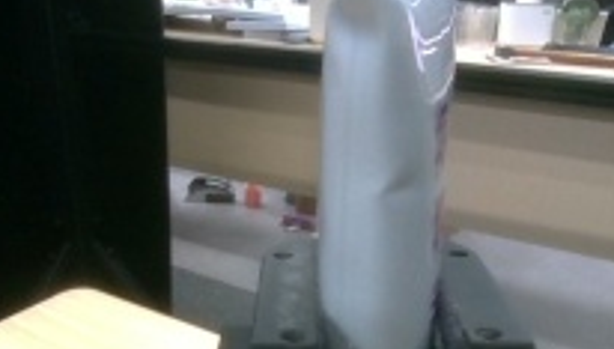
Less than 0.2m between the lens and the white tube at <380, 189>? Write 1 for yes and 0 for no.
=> 1
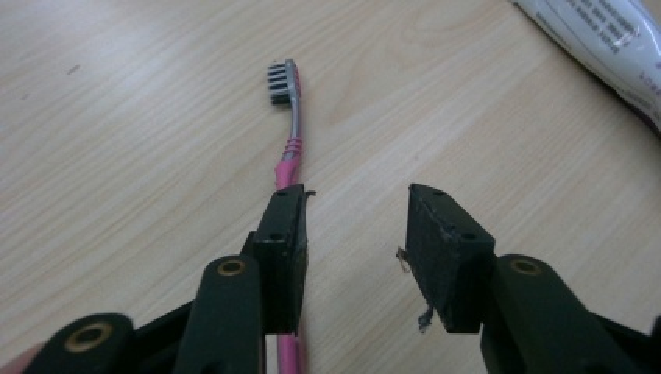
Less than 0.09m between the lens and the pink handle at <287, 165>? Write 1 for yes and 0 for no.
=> 0
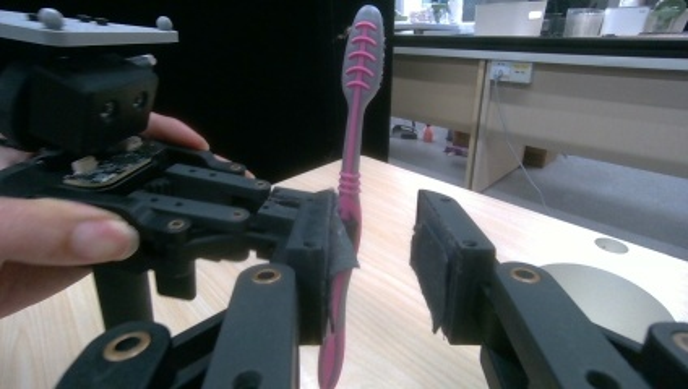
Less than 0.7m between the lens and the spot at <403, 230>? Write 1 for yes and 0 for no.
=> 1
